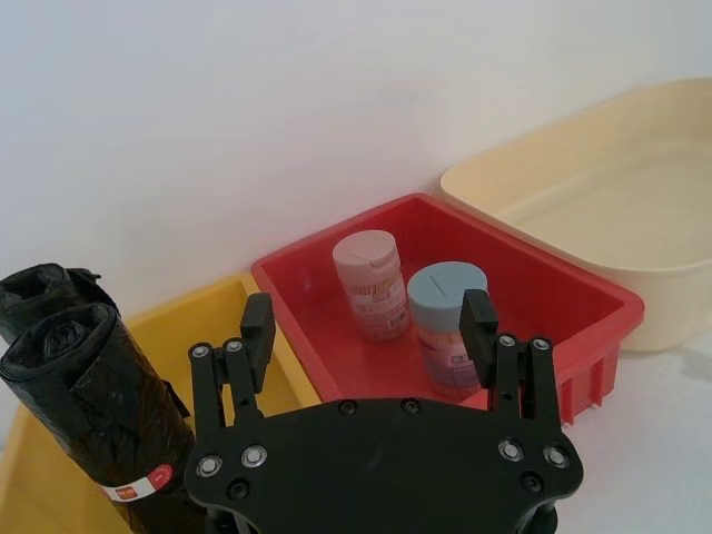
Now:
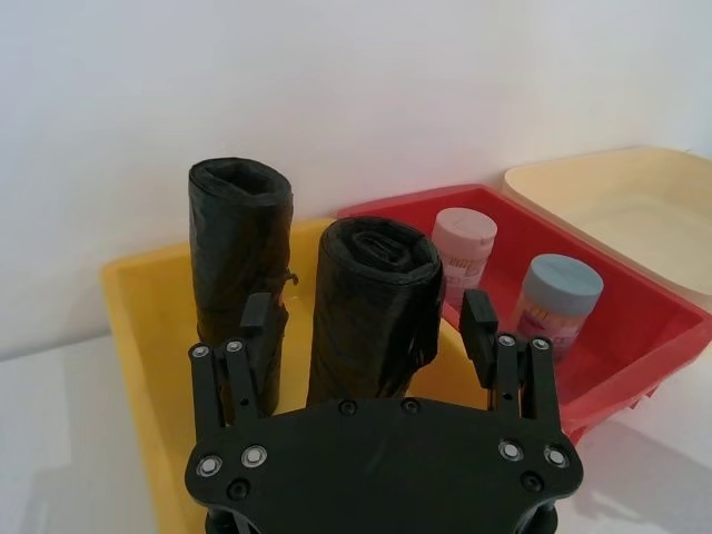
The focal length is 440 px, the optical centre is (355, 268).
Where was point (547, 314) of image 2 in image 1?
[431, 334]
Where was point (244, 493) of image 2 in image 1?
on the gripper
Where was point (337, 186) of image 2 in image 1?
[237, 242]
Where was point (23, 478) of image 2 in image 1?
out of view
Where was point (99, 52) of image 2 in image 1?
out of view
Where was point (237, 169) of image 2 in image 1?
[31, 278]
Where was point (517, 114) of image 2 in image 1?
[433, 109]
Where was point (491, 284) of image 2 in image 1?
hidden
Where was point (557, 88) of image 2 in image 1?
[477, 67]
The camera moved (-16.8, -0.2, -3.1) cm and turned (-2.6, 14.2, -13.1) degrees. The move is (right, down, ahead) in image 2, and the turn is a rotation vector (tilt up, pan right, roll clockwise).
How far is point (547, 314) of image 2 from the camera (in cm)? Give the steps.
In image 1: (431, 334)
Lens distortion: small
Without the rotation = (431, 334) rotated by (2.6, -14.2, 13.1) degrees = (308, 316)
Parallax in x = 308 − 547 = -239 px
Pixels from centre = 308 − 355 = -47 px
Depth = (focal length × move right − pixels from centre × move ahead) ÷ parallax = (440 × (-16.8) − (-47) × (-3.1)) ÷ (-239) = (-7392 − 145.7) ÷ (-239) = -7537.7 ÷ (-239) = 31.5 cm
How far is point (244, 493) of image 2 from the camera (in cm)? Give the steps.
In image 1: it moves with the camera, so can't triangulate
Depth ≈ 9.6 cm
